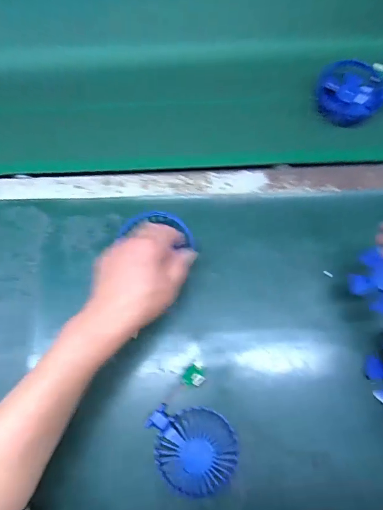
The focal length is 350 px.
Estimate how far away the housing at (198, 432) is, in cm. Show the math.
Endpoints: (169, 393), (217, 491)
Physical size ≈ 11.6 cm
Size in pixels = √((217 - 169)² + (491 - 393)²) = 109 px
Depth = focal length · physical size / size in pixels = 350 · 11.6 / 109 = 37.2 cm
